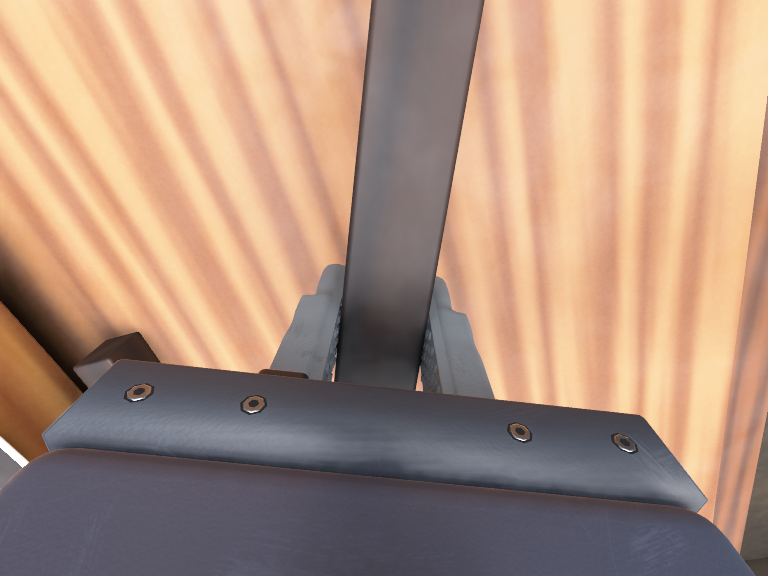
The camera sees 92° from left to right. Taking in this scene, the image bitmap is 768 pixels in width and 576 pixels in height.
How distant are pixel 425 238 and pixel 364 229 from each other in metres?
0.019

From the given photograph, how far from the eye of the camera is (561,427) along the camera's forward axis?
73 mm

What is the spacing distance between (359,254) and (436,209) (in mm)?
28

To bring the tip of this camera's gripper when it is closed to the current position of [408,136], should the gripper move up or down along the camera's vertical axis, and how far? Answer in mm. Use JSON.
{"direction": "up", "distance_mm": 45}

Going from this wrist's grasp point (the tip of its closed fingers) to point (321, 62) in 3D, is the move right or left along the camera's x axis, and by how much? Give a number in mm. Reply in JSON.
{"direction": "left", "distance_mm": 28}

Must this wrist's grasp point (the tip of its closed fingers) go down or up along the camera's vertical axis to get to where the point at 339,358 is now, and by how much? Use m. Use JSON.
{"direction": "down", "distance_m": 0.024}

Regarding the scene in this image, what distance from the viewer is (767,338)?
233 millimetres

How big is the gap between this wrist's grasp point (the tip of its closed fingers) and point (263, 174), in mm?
91

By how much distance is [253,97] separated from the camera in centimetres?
17.6

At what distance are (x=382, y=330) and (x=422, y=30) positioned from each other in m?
0.088

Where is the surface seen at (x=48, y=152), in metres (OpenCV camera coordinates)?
(-0.171, -0.069, 0.189)

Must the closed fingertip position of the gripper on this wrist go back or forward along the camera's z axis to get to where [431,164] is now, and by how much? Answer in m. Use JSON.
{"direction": "back", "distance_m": 0.054}

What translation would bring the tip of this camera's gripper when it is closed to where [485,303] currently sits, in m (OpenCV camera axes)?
(0.062, 0.009, 0.061)

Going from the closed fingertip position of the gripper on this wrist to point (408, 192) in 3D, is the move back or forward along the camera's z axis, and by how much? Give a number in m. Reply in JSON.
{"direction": "back", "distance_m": 0.052}

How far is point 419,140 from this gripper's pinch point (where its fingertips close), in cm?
7.2

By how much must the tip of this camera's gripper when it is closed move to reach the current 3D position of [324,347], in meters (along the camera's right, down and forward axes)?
(-0.017, 0.016, -0.057)

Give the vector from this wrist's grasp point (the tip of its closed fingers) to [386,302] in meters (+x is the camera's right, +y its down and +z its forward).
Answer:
(0.001, 0.004, -0.041)

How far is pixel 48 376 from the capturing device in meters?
0.217

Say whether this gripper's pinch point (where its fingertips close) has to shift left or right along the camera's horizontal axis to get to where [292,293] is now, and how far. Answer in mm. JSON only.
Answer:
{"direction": "left", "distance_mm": 55}

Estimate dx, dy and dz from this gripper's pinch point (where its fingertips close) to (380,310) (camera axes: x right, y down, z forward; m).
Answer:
(-0.001, 0.007, -0.040)
